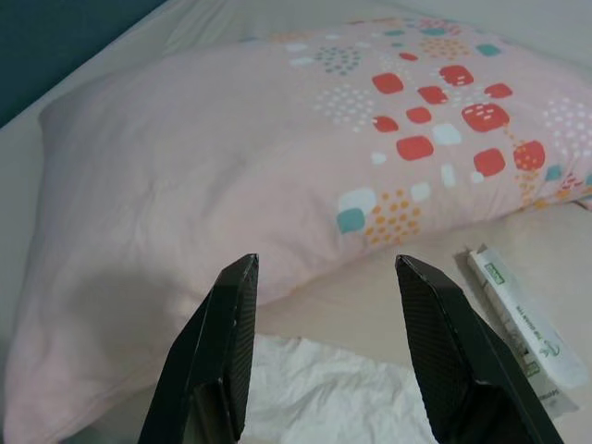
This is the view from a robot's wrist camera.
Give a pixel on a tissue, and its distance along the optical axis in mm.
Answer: 314,392, 302 millimetres
